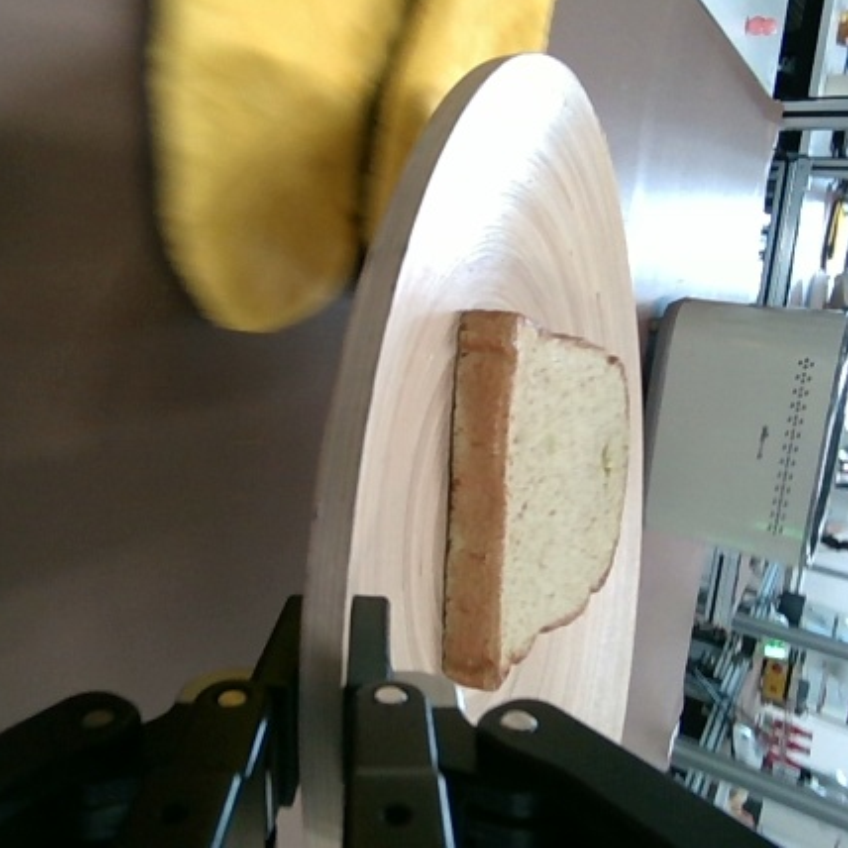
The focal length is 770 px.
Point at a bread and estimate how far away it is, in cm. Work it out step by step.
Location: (539, 452)
Endpoints: (528, 653), (546, 333)
Apparent size = sqrt((546 - 528)^2 + (653 - 333)^2) = 321 px
Physical size ≈ 11.2 cm
Distance from the camera = focal length * physical size / apparent size = 770 * 11.2 / 321 = 26.9 cm
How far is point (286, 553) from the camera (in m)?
0.319
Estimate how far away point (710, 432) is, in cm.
73.8
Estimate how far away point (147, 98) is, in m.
0.223
